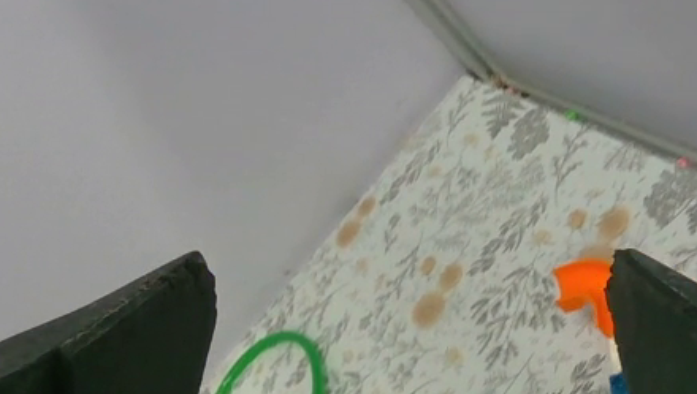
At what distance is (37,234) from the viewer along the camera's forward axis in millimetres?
767

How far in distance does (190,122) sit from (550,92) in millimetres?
404

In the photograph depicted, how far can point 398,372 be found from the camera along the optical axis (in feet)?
2.198

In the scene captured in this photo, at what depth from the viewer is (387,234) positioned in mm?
801

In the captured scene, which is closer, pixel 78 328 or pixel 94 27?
pixel 78 328

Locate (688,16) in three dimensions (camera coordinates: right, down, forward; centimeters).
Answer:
(22.7, -12.1, 43.5)

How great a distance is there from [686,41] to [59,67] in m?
0.585

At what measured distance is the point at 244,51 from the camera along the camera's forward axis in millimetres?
776

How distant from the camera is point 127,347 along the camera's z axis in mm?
109

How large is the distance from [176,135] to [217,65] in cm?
9.0

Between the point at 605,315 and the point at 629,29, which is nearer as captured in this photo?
the point at 605,315

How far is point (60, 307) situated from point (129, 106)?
0.803ft

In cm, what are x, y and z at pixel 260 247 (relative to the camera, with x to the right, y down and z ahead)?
(-10.8, 6.3, 87.5)

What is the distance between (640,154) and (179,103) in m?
0.485

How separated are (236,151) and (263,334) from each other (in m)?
0.233

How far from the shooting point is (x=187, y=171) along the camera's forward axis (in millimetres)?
803

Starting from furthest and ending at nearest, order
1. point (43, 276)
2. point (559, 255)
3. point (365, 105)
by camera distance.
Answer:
point (365, 105), point (43, 276), point (559, 255)

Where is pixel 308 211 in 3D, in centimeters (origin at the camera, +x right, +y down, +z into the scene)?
(-4.9, 1.8, 88.0)

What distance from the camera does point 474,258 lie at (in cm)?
68.3

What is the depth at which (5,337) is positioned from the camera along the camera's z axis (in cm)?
79.4

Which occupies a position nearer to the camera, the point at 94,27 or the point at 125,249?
the point at 94,27

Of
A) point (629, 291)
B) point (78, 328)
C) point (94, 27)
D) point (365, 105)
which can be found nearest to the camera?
point (78, 328)

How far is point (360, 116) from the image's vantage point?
86.0 cm
